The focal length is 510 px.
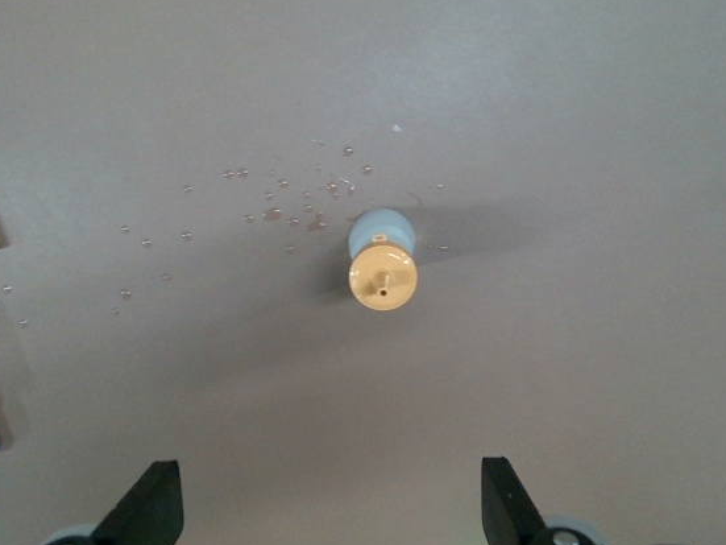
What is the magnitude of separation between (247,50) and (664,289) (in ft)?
1.68

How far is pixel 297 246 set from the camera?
557 millimetres

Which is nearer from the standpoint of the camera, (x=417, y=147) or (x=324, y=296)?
(x=417, y=147)

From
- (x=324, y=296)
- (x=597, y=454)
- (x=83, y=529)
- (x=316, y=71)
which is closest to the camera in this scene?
(x=316, y=71)

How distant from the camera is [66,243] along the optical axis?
1.849 ft

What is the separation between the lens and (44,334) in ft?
1.94

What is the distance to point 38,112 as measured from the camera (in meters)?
0.53

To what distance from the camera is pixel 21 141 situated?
0.54 meters

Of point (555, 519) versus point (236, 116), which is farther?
point (555, 519)

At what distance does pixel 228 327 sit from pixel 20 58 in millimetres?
346

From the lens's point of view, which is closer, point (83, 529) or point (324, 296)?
point (324, 296)

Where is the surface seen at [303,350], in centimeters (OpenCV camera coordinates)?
(-6.8, 9.0, 58.6)

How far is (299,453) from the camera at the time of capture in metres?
0.62

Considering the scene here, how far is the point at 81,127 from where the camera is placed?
0.53 metres

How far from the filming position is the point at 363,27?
50.1 centimetres

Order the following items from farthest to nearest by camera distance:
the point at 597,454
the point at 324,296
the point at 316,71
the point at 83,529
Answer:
the point at 83,529
the point at 597,454
the point at 324,296
the point at 316,71

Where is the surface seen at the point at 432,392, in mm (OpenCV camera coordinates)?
(82, 141, 595)

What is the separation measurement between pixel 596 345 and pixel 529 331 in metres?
0.08

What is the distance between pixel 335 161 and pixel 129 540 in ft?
1.49

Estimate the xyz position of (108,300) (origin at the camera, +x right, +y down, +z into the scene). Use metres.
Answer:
(-0.289, 0.032, 0.578)

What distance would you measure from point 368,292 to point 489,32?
29.7 centimetres

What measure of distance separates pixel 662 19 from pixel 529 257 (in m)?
0.26

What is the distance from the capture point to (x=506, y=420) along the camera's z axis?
0.60 m
